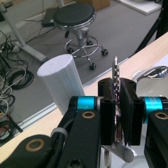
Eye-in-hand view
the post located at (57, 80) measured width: 18 millimeters.
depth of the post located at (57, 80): 76 millimeters.
